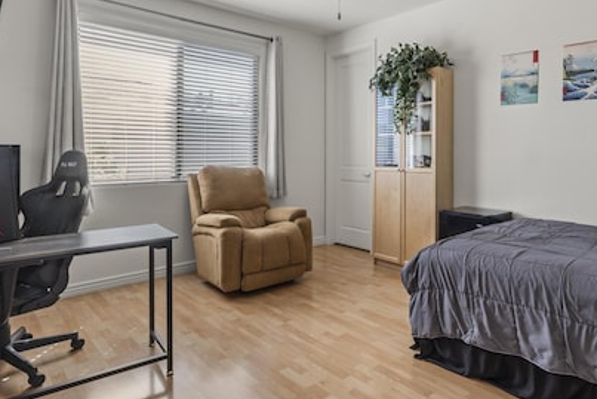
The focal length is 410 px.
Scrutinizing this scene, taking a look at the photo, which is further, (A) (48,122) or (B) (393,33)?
(B) (393,33)

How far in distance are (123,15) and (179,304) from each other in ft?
8.72

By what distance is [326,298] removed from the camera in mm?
3548

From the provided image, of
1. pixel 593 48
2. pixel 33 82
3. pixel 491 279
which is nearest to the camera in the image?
pixel 491 279

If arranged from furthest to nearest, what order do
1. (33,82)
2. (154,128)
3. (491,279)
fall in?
(154,128)
(33,82)
(491,279)

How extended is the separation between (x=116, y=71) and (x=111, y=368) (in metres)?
2.60

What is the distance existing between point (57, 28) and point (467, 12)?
369cm

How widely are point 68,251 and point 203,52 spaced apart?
2921 millimetres

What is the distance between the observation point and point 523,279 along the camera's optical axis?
203 centimetres

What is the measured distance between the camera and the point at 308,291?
12.3 ft

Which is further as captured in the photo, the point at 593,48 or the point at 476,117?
the point at 476,117

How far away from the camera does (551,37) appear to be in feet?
10.5

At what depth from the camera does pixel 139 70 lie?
4.01 metres

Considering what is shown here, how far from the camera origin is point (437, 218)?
3.94 metres

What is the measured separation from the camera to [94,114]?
381 cm

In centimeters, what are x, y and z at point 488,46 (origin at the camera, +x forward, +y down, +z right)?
(367, -147, 183)

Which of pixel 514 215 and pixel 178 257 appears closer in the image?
pixel 514 215

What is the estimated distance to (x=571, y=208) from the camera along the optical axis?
323cm

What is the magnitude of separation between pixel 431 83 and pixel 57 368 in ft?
12.1

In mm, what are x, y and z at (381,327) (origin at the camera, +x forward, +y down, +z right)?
(2957, 887, 603)

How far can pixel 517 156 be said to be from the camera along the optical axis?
3.56 m

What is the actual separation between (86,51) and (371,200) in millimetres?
3337

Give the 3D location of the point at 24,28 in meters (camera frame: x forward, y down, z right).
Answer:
(3.44, -1.39, -2.18)
